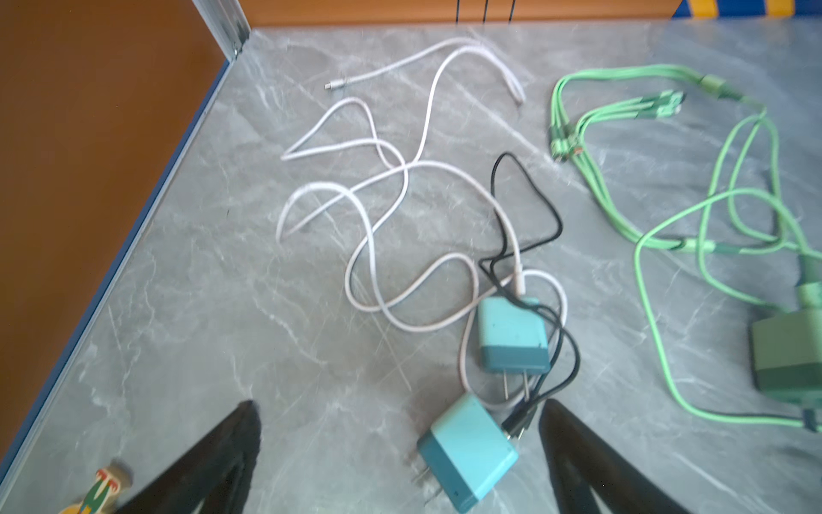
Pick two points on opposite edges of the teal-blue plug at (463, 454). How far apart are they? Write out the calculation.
True span: about 4.4 cm
Opposite edges: (435, 477), (498, 426)
Span in pixels = sqrt((498 - 435)^2 + (477 - 426)^2) = 81 px
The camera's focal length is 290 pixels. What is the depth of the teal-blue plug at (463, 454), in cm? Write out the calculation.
Distance = focal length * true span / span in pixels = 290 * 4.4 / 81 = 15.8 cm
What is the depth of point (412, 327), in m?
0.217
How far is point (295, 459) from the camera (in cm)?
19.1
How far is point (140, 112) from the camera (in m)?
0.319
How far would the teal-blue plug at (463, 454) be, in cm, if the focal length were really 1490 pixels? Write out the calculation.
Distance = focal length * true span / span in pixels = 1490 * 4.4 / 81 = 80.9 cm
